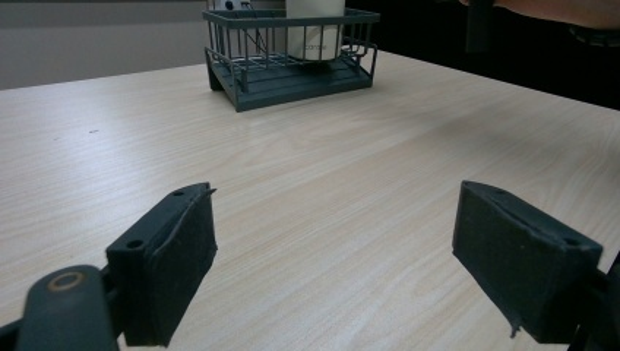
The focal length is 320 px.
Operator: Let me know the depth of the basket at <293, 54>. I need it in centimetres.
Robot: About 46.5 centimetres.
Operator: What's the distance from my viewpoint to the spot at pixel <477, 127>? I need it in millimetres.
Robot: About 396 millimetres.
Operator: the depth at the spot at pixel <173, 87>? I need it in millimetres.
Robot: About 468 millimetres.
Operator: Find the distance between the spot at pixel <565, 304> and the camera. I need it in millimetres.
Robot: About 64 millimetres.
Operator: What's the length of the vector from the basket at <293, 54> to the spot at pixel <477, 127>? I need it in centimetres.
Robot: About 27.1 centimetres.
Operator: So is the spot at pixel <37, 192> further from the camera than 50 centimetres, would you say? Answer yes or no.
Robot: No.
